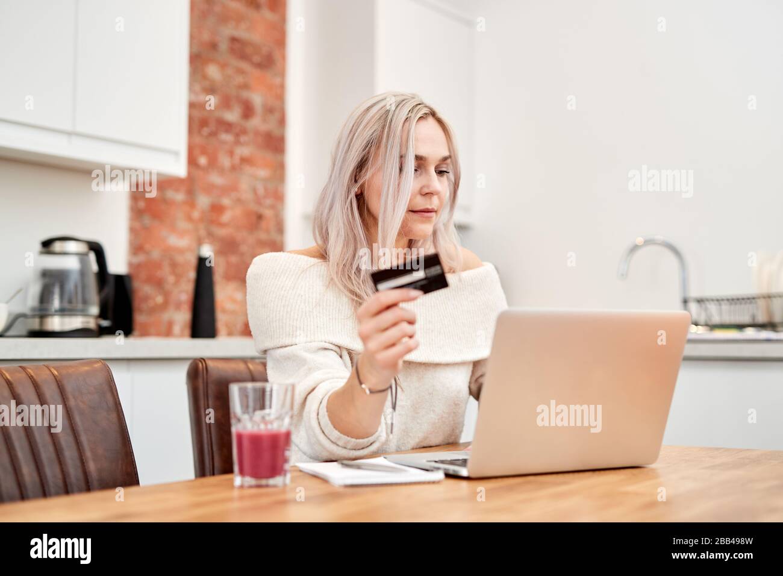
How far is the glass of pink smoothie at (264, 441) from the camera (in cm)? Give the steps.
Opposite edges: (260, 382), (260, 486)
Physical size ≈ 11.1 cm
Size in pixels = 486 - 382 = 104 px
Focal length ≈ 810 px
Depth = focal length · physical size / size in pixels = 810 · 11.1 / 104 = 86.5 cm
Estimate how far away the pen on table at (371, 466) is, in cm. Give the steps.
Opposite edges: (338, 462), (404, 469)
Physical size ≈ 8.1 cm
Size in pixels = √((404 - 338)² + (469 - 462)²) = 66 px
Depth = focal length · physical size / size in pixels = 810 · 8.1 / 66 = 99.4 cm
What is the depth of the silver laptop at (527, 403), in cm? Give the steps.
Opposite edges: (387, 457), (656, 460)
Physical size ≈ 32.2 cm
Size in pixels = √((656 - 387)² + (460 - 457)²) = 269 px
Depth = focal length · physical size / size in pixels = 810 · 32.2 / 269 = 97.0 cm
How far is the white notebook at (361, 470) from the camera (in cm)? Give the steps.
Opposite edges: (315, 476), (441, 471)
Physical size ≈ 14.1 cm
Size in pixels = √((441 - 315)² + (476 - 471)²) = 126 px
Depth = focal length · physical size / size in pixels = 810 · 14.1 / 126 = 90.6 cm
